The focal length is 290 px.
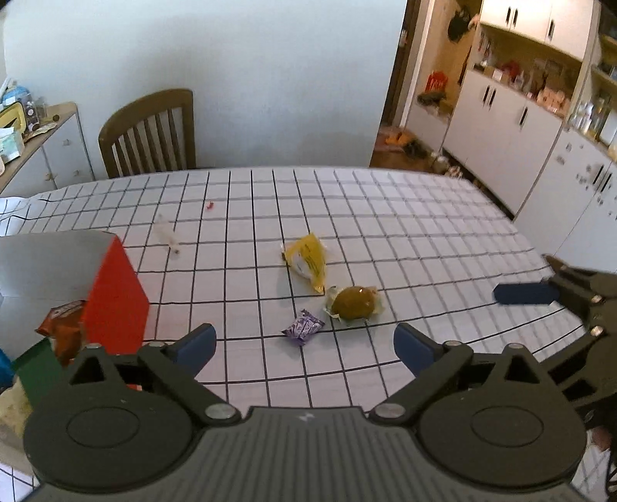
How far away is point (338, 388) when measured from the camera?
0.844ft

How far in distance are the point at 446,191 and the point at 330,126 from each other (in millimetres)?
755

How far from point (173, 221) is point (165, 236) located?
0.033m

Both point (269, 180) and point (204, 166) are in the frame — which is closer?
point (269, 180)

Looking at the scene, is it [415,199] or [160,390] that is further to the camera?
[415,199]

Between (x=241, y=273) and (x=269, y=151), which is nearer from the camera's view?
(x=241, y=273)

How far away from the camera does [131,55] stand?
2.265 ft

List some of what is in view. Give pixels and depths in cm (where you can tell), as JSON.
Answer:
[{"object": "flat packet", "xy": [307, 260], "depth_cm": 32.8}, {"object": "cabinet", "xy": [39, 155]}, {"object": "round snack", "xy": [352, 302], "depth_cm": 30.0}, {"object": "box", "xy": [115, 293], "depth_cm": 20.8}, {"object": "chair", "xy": [149, 133], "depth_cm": 81.3}, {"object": "small candy", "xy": [303, 325], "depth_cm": 29.1}]

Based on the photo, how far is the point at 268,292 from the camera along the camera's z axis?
12.89 inches

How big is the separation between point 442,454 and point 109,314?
24.2 cm

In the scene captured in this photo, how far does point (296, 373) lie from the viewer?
264mm

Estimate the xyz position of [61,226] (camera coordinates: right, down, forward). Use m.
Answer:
(-0.413, -0.053, 0.352)

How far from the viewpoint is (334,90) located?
3.346 ft

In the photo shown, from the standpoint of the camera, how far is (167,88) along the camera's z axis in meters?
0.836

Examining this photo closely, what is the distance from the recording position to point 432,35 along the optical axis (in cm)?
197.5

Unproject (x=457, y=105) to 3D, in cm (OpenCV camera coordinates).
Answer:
(126.3, -126.8, 193.2)

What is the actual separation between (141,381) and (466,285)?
0.409 metres

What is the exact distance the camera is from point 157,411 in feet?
0.173
